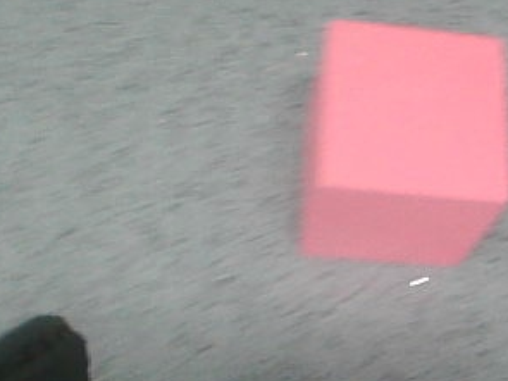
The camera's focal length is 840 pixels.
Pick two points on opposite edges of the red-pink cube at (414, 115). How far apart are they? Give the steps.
Actual size ~ 8.3 cm
Edges: (402, 263), (422, 29)
Apparent size = sqrt((422 - 402)**2 + (263 - 29)**2) = 235 px
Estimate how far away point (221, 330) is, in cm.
28.5
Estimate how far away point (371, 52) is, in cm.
27.1
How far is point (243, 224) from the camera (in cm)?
30.3
